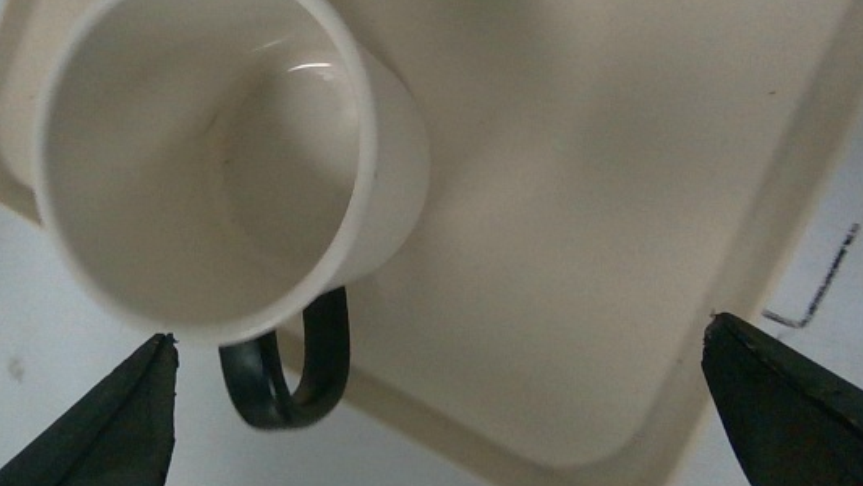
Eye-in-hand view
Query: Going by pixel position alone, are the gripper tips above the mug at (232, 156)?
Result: No.
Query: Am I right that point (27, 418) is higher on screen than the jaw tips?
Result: No.
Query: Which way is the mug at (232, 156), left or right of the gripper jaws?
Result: Left.
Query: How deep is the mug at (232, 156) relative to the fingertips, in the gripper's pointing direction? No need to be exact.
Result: ~15 centimeters.
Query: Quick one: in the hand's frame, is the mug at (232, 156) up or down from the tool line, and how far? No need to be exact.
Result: Down by 4 centimeters.
